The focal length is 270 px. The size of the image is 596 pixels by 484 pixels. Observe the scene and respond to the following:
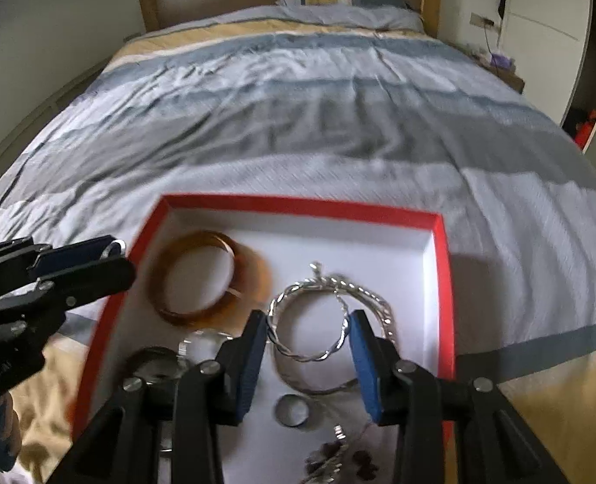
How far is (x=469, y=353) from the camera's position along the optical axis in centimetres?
13.0

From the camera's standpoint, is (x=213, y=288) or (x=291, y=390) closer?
(x=291, y=390)

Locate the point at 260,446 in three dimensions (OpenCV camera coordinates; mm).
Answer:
(-23, 116, 117)

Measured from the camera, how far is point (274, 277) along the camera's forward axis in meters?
0.178

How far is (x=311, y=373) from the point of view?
0.461ft

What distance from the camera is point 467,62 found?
0.567 meters

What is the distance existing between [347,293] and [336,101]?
0.287 m

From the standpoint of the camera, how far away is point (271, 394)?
5.32 inches

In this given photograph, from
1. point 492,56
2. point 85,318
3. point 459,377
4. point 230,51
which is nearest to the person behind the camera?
point 459,377

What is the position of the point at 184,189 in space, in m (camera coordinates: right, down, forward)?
(-0.114, -0.053, 0.247)

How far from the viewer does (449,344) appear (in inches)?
4.21

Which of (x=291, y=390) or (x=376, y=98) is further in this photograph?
(x=376, y=98)

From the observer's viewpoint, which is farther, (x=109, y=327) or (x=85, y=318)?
(x=85, y=318)

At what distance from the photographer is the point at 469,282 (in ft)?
0.517

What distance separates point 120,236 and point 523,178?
0.435m

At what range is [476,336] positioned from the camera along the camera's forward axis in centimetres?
13.5

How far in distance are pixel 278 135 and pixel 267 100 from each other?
119 mm

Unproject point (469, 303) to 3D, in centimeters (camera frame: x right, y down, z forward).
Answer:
(11.5, 4.1, 14.9)

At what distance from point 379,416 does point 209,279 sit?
0.491 ft

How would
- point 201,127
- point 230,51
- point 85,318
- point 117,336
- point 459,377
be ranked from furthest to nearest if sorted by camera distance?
point 230,51, point 201,127, point 85,318, point 117,336, point 459,377

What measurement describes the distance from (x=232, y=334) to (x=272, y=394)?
4.6 cm

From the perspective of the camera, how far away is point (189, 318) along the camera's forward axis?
15.9 cm

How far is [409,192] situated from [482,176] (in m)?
0.100
